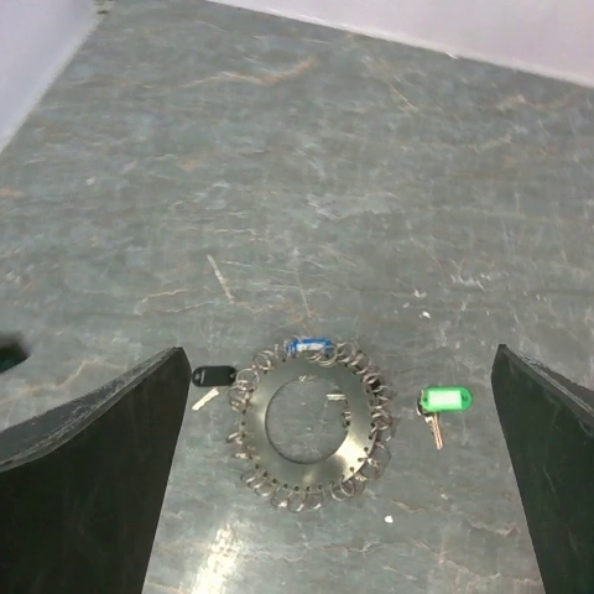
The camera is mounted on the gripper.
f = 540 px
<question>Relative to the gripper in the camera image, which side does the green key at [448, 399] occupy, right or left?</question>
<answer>right</answer>
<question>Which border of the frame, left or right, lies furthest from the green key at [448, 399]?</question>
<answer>left</answer>
